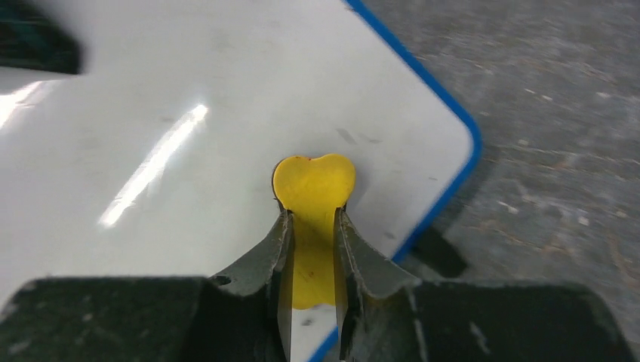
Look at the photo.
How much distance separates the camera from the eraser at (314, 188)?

Somewhere near 14.4 cm.

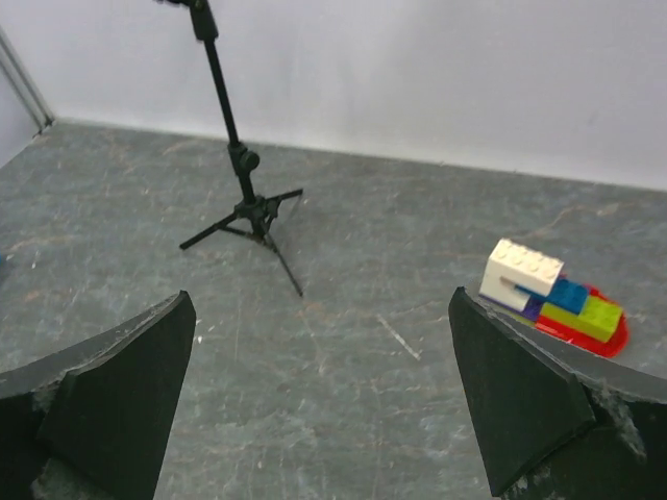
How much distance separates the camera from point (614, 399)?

Somewhere near 6.6 cm.

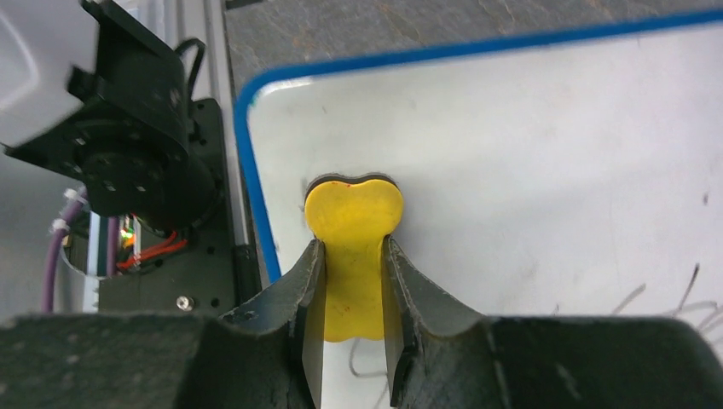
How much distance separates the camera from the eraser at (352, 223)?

Somewhere near 14.3 cm.

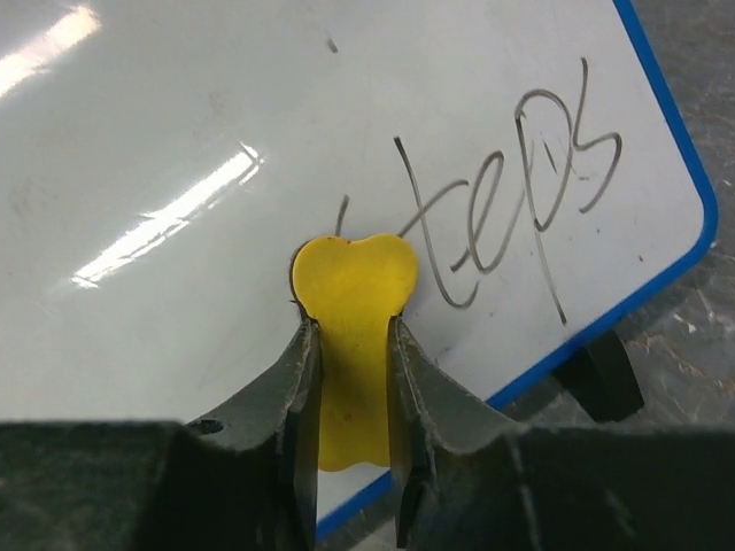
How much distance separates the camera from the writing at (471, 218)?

Somewhere near 16.5 cm.

